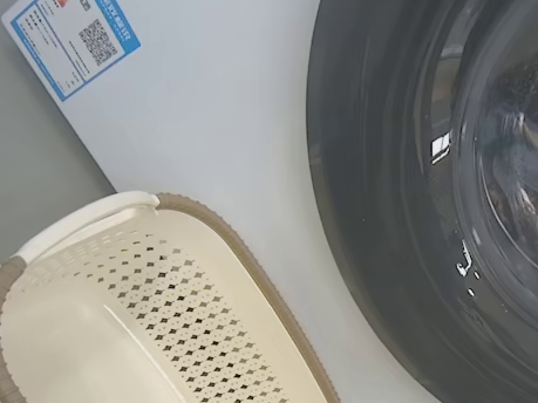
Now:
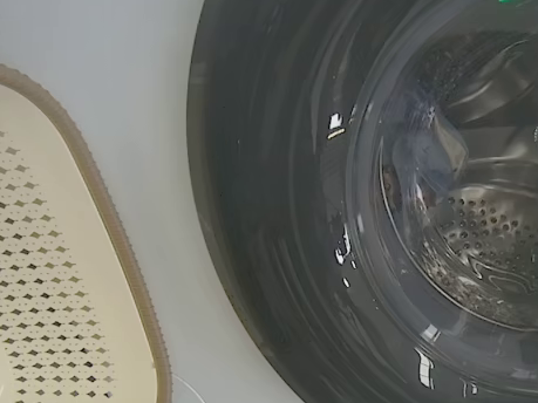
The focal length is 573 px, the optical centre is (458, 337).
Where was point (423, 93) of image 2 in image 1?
[508, 106]
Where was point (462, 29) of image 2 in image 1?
[529, 36]
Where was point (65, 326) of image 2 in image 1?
[257, 398]
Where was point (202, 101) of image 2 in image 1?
[322, 174]
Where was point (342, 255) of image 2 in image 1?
[464, 268]
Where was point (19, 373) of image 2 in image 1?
out of view
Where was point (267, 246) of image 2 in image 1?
[404, 284]
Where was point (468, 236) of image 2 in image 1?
out of view
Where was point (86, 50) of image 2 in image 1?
[223, 163]
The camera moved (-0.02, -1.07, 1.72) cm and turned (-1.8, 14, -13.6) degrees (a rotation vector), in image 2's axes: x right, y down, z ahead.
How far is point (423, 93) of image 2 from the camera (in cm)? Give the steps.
Match in image 1: (508, 106)
Lens distortion: small
Without the rotation = (508, 106) rotated by (1.8, -14, 13.6) degrees = (424, 87)
Shift in y = 87 - 93 = -6 px, too small to triangulate
Depth by eye ~ 37.6 cm
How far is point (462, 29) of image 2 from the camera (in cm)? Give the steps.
Match in image 1: (529, 36)
Lens distortion: small
Without the rotation = (529, 36) rotated by (1.8, -14, 13.6) degrees = (461, 26)
Shift in y = 26 - 29 = -3 px, too small to triangulate
Depth by eye ~ 35.0 cm
